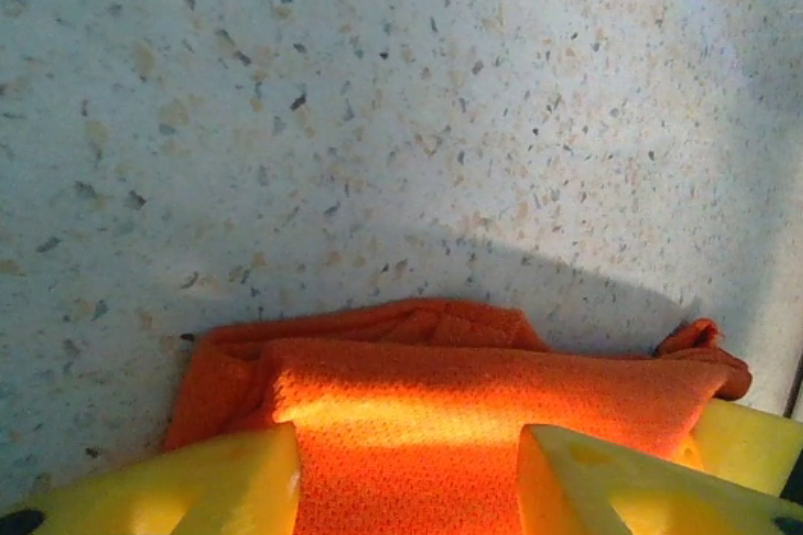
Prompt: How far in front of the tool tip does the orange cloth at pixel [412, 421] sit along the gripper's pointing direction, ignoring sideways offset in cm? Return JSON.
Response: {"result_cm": 0.8}

